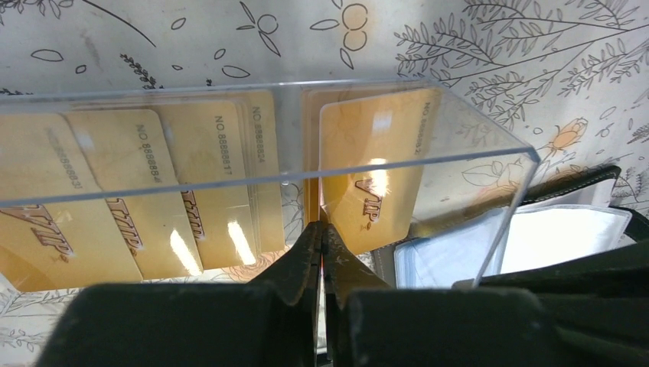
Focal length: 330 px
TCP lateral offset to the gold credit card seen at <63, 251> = Left: 11.0 cm.
